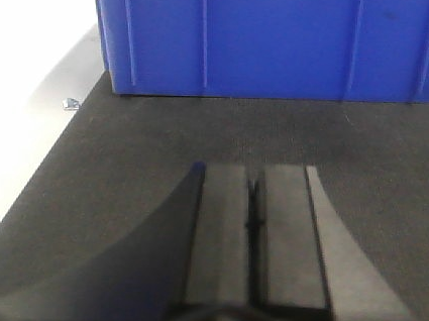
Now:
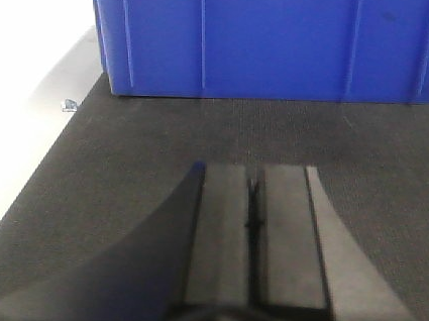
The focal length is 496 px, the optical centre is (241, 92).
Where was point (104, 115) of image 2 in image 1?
[106, 114]
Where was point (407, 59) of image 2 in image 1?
[408, 58]
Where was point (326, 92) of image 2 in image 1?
[327, 91]
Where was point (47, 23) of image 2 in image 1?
[49, 22]
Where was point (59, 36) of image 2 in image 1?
[60, 35]
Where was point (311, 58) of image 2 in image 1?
[312, 57]
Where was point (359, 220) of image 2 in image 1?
[360, 219]
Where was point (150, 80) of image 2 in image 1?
[152, 79]
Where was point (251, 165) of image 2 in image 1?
[252, 164]
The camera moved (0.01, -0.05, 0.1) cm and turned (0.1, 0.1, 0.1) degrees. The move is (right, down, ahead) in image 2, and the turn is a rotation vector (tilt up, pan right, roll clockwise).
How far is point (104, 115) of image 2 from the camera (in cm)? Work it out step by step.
Match in image 1: (106, 114)
Lens distortion: small
Corrected for the turn = (106, 114) rotated by (-0.1, -0.1, -0.1) degrees = (105, 115)
Parallax in x = 105 - 104 = 1 px, too small to triangulate
Estimated depth: about 44.3 cm
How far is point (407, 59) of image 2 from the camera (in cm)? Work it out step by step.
Match in image 1: (408, 58)
Lens distortion: small
Corrected for the turn = (408, 58) rotated by (-0.1, -0.1, -0.1) degrees = (407, 59)
Parallax in x = 407 - 407 = 0 px, too small to triangulate
Estimated depth: about 45.5 cm
